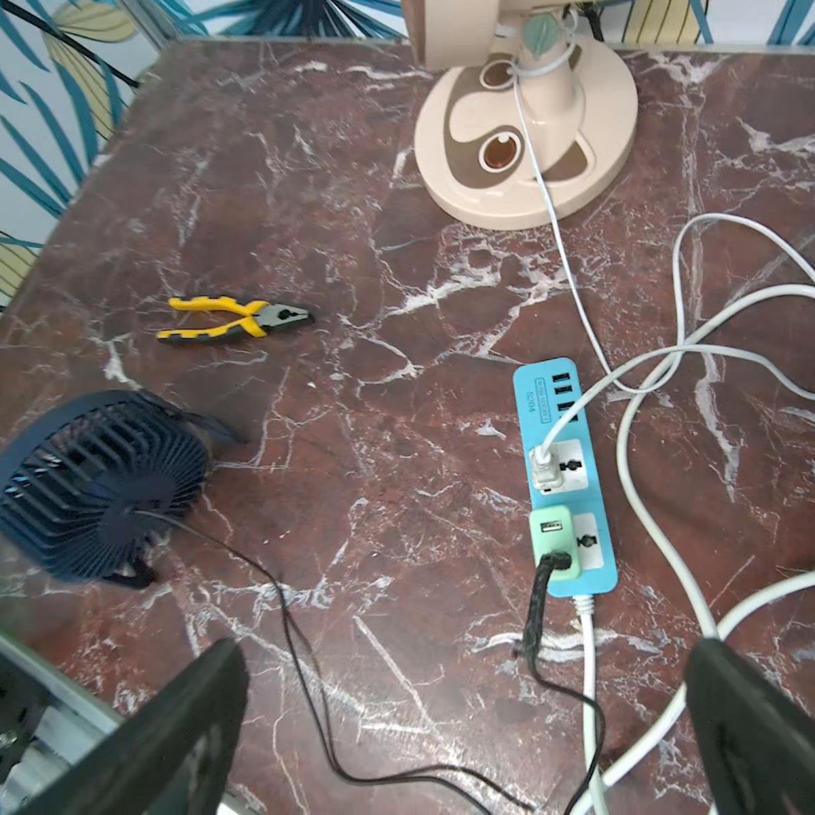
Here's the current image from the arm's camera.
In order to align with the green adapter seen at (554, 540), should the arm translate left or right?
right

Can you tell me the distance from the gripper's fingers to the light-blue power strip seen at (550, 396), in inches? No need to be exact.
approximately 10in

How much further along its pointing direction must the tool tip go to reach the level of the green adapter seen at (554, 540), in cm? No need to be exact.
approximately 15cm

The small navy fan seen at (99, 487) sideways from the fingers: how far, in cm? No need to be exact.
26cm to the left

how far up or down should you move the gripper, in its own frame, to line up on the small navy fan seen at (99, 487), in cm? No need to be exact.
11cm down

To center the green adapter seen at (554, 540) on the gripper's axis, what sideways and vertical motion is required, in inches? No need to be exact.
2in to the right and 4in down

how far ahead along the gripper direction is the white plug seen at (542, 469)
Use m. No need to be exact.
approximately 0.21m

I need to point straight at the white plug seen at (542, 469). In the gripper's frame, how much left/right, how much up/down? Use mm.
53mm to the right and 96mm down

